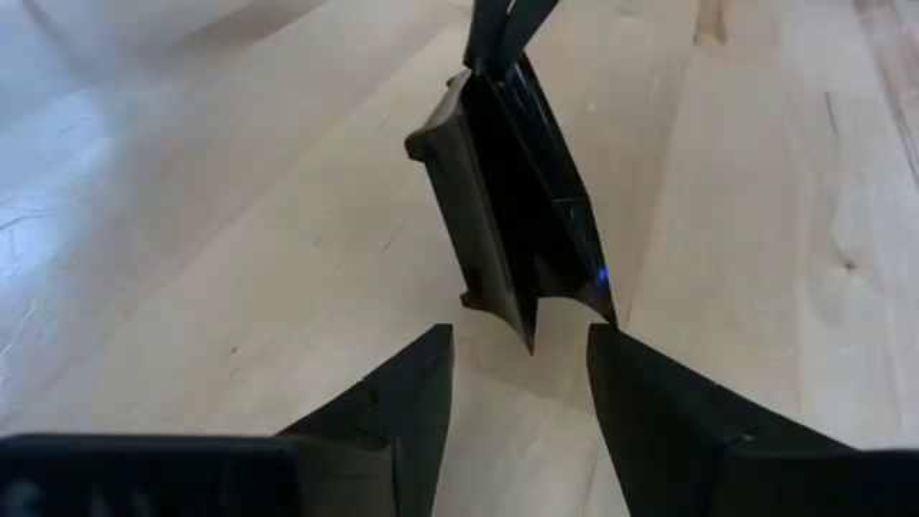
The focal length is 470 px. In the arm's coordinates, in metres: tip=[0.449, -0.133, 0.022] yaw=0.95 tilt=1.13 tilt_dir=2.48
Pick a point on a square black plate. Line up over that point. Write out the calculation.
Square black plate: at (516, 216)
Where the gripper would land: (495, 393)
Error right in the picture ~ 0.000 m
Error up in the picture ~ 0.017 m
Picture right, in the arm's axes = (cos(yaw), sin(yaw)) = (cos(0.95), sin(0.95)) = (0.582, 0.813)
Picture up, in the arm's axes = (-sin(yaw), cos(yaw)) = (-0.813, 0.582)
Move = error right * picture right + error up * picture up = 0.000 * (0.582, 0.813) + 0.017 * (-0.813, 0.582) = (-0.014, 0.010) m
Goal = tip + move = (0.449, -0.133) + (-0.014, 0.010) = (0.435, -0.123) m
Distance to move = sqrt((-0.014)**2 + 0.010**2) = 0.017 m
Lined up before the move (within 0.02 m)? 0.017 < 0.02, so yes
